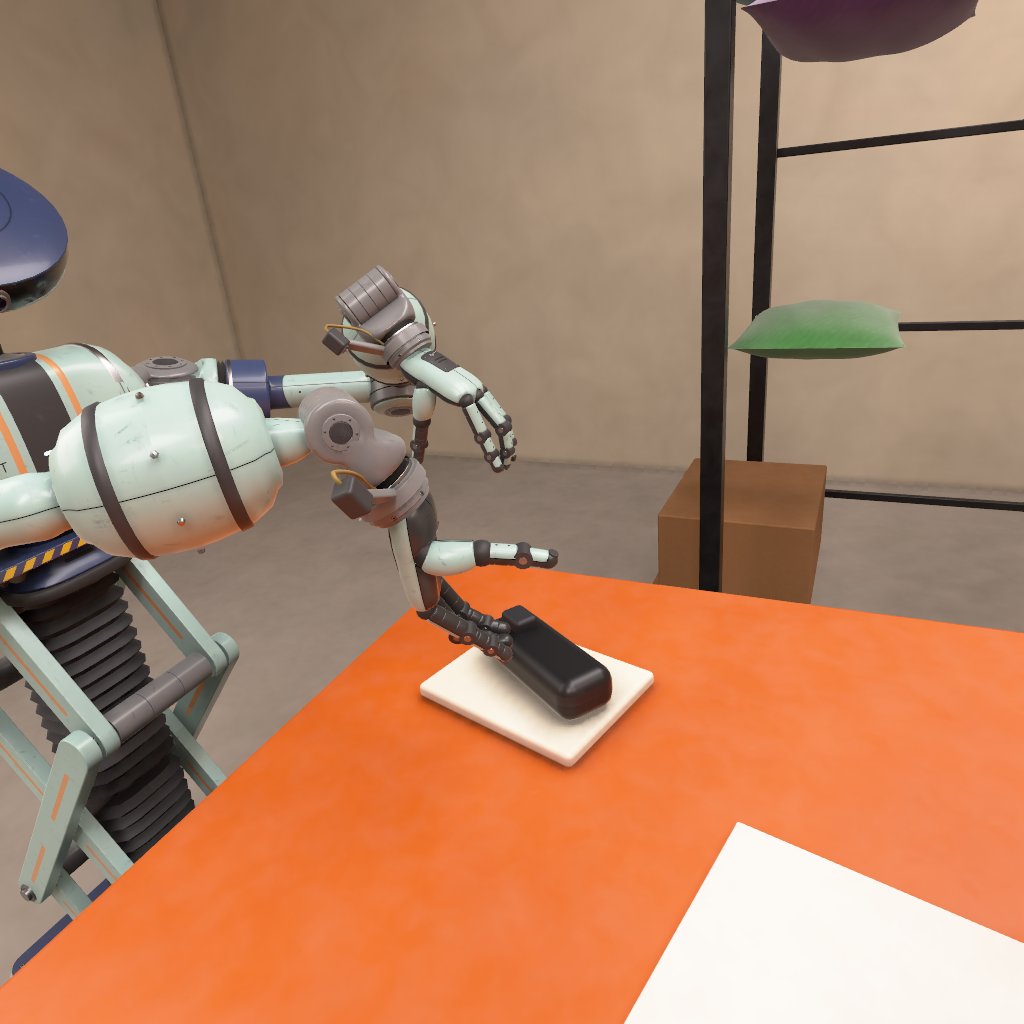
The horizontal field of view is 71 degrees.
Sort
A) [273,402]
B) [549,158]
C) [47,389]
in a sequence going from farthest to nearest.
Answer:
[549,158] > [273,402] > [47,389]

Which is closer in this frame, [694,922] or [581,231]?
[694,922]

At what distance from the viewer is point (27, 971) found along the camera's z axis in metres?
0.570

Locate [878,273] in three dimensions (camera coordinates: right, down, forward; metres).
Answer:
(1.606, -1.045, 3.150)

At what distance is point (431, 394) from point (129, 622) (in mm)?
590

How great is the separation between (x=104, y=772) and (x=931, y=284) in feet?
11.226

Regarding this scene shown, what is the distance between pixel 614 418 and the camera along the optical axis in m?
3.938

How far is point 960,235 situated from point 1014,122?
129.9cm

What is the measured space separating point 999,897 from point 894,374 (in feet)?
10.451

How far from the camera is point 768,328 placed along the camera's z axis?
1622mm

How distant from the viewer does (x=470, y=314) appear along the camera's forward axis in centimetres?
406.2

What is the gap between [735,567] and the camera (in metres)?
1.926

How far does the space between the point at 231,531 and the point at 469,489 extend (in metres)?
3.402

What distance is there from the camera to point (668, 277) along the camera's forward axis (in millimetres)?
3530

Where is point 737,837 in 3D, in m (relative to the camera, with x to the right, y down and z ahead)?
(0.195, 0.281, 0.621)

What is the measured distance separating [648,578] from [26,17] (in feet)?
13.219

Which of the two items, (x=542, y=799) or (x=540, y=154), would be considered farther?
(x=540, y=154)

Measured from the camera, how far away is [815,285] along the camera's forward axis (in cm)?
327.2

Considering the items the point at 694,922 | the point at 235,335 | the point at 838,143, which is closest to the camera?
the point at 694,922

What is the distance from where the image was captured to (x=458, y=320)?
13.481 ft

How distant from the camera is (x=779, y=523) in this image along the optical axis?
1841mm

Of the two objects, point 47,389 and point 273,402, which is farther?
point 273,402

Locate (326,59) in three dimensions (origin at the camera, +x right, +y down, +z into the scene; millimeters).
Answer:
(-991, -2417, 3839)
